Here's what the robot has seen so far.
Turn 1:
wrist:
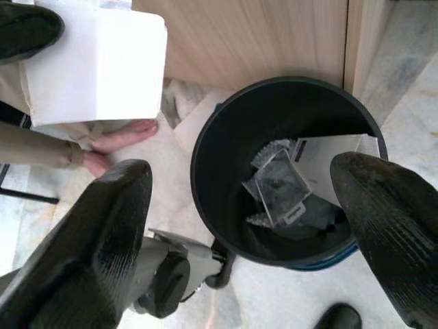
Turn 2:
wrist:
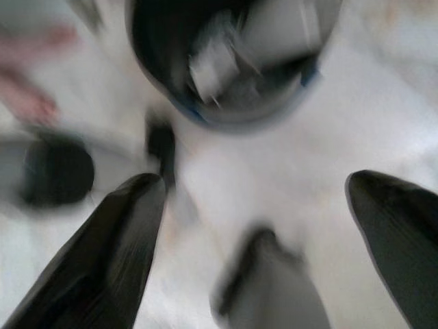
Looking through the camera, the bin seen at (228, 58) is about 52.4 cm away.
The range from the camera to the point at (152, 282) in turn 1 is 31.7 cm.
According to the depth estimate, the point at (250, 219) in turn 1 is 60.7 cm from the camera.
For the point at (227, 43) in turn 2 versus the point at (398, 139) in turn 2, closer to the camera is the point at (227, 43) in turn 2.
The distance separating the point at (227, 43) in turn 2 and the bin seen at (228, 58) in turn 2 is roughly 2.8 cm.
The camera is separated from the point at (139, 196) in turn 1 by 8.2 cm.
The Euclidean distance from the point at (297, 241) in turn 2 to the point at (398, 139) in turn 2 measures 32.1 cm.
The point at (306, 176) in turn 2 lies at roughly 63.5 cm from the camera.
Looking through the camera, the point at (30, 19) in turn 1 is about 17.1 cm away.
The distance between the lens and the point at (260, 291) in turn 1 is 66.0 cm.
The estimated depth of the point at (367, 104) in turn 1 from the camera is 66.1 cm.
